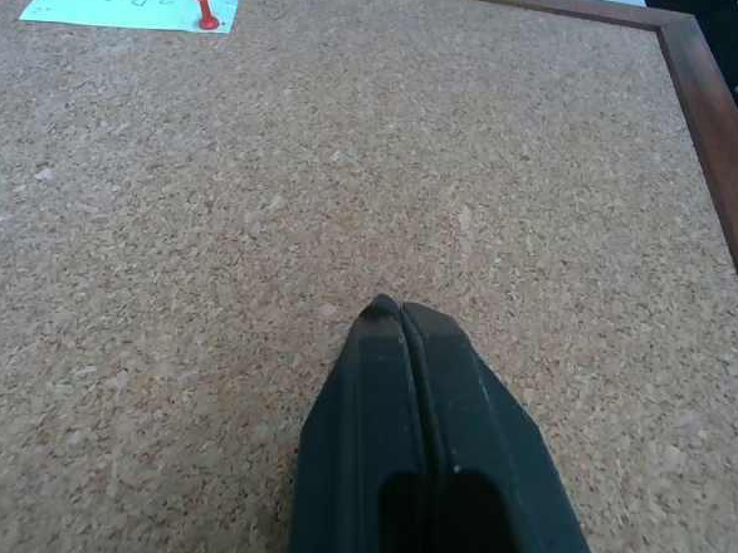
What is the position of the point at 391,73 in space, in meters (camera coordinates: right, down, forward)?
(0.008, -0.070, 0.171)

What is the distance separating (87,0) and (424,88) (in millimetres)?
136

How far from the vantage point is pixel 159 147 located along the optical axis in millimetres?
136

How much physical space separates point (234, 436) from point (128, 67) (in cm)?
13.3

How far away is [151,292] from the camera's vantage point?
107 mm

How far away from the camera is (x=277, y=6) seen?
0.644ft

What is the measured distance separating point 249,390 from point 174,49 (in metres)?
0.133

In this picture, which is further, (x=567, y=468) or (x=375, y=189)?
(x=375, y=189)

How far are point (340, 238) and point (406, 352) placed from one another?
4.8 cm

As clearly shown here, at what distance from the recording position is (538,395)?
0.100 metres

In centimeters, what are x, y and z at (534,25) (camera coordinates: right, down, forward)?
(6.9, -10.5, 20.6)

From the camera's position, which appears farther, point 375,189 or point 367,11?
point 367,11

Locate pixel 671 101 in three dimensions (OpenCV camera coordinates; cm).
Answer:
(10.8, -6.3, 17.7)

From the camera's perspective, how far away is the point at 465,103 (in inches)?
6.44

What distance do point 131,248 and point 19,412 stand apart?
0.041 metres

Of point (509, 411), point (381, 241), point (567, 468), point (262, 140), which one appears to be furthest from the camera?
point (262, 140)

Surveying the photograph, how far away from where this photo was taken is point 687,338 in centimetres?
11.2

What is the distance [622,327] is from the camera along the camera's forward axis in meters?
0.112

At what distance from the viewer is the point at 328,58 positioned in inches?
6.84

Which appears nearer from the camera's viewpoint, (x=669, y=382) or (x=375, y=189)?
(x=669, y=382)

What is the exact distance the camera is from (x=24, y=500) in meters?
0.079

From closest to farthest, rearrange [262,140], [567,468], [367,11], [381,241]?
[567,468]
[381,241]
[262,140]
[367,11]
